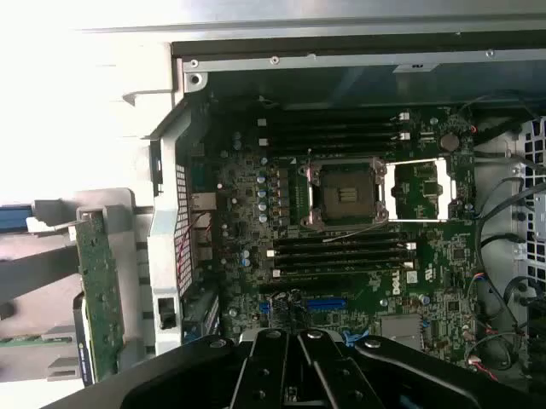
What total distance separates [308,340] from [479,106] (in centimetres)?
37.0

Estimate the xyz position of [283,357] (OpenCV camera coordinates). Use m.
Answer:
(0.003, 0.041, 0.093)

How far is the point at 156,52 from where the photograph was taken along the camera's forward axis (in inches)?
7.97

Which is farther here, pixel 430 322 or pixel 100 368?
pixel 430 322

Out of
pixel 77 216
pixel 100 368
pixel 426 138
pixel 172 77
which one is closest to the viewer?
pixel 172 77

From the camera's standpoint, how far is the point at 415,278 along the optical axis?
36.7cm

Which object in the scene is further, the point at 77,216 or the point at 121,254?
the point at 121,254

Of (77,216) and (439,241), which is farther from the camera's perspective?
(439,241)

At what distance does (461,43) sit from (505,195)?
0.775ft

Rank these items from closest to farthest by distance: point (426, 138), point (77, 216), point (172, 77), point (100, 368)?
1. point (172, 77)
2. point (100, 368)
3. point (77, 216)
4. point (426, 138)

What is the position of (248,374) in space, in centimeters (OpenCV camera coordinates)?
(-0.6, 4.1, 8.3)

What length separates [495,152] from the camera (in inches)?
15.12

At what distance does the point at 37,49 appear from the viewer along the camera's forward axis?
0.365 meters

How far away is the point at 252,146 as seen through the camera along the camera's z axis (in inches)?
14.02

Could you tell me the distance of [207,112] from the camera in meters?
0.288

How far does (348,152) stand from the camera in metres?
0.360

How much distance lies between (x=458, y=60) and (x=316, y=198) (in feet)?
0.601

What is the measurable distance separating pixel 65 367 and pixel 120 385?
349 mm

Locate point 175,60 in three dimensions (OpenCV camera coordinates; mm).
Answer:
(-60, -91, 206)

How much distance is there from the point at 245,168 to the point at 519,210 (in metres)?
0.317

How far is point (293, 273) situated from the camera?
13.88 inches

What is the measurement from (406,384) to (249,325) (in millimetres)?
292

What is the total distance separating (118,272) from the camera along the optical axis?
37.3cm
